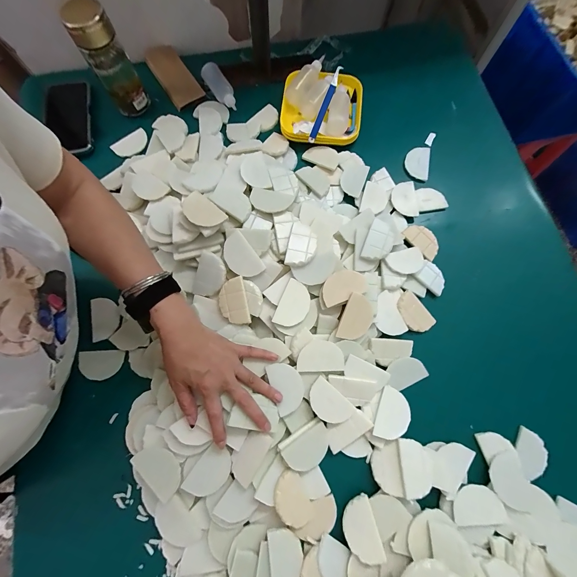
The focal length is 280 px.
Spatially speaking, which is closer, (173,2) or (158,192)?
(158,192)

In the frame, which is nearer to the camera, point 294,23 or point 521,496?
point 521,496

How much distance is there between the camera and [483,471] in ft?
1.259

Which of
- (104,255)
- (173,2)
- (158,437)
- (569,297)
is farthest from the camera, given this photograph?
(173,2)

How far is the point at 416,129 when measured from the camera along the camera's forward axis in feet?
1.920

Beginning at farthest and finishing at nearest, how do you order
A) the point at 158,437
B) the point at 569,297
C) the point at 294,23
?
the point at 294,23, the point at 569,297, the point at 158,437

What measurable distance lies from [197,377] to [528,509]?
18.15 inches

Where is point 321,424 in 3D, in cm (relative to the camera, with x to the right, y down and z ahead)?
(4.6, 19.4, 39.8)

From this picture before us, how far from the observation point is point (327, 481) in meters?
0.386

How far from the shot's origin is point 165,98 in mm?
551

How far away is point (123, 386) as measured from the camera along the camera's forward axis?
0.421m

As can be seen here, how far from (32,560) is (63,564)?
4.9 cm

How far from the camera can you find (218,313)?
0.417 m

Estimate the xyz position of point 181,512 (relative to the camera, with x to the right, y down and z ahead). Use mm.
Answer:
(-138, 290, 362)

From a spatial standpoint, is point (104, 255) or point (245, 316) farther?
point (245, 316)

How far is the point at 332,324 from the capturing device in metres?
0.423

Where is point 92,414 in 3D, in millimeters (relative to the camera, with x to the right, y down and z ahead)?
(-290, 186, 413)

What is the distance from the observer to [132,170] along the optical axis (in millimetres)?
488

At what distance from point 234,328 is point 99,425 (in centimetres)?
24.3

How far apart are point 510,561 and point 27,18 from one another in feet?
3.562

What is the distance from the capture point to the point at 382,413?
0.394 meters

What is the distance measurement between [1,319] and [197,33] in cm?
64.7

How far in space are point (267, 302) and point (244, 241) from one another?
95 millimetres
